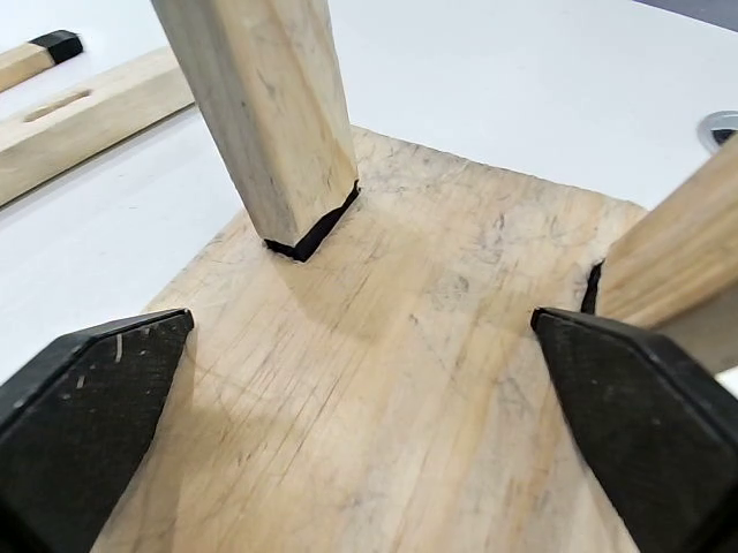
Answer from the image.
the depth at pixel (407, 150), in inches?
5.6 in
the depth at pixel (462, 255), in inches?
4.4 in
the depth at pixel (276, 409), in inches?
3.4 in
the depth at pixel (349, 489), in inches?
3.2 in
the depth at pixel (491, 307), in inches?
4.0 in
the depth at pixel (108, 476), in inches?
2.7 in
